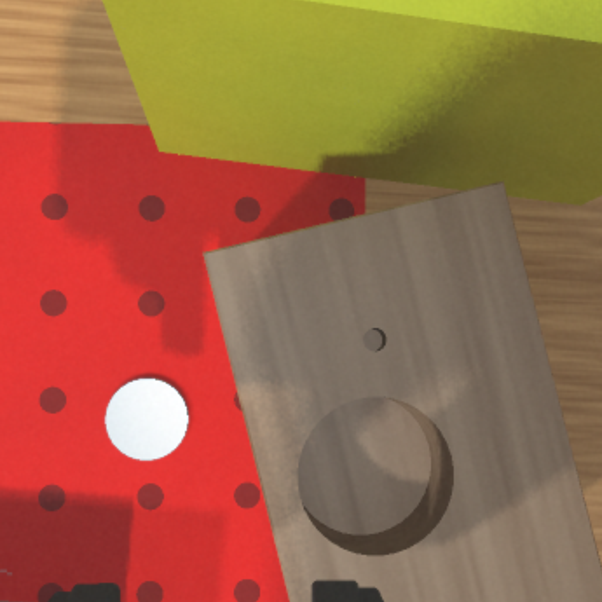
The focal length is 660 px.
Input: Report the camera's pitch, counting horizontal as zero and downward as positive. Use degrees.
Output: 82 degrees
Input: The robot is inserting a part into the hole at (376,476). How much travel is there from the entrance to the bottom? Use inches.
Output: 0.6 inches
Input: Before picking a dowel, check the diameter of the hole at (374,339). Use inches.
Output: 0.2 inches
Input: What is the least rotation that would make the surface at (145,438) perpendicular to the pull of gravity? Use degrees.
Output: 0 degrees
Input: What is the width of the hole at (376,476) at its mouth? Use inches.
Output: 1.2 inches
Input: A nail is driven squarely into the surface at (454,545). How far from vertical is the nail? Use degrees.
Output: 0 degrees
